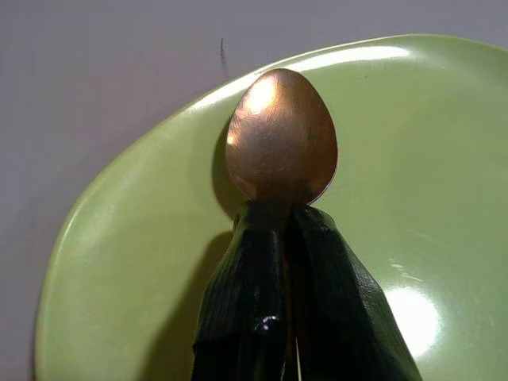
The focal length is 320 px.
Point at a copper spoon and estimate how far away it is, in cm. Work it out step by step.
Position in the image: (280, 136)
Opposite edges: (227, 130), (336, 142)
Span in pixels = sqrt((336 - 227)**2 + (142 - 130)**2) = 110 px
Real span ~ 4.0 cm
Depth = focal length * real span / span in pixels = 320 * 4.0 / 110 = 11.6 cm
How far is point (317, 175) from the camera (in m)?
0.112
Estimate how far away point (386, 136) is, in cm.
13.6
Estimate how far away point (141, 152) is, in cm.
12.0
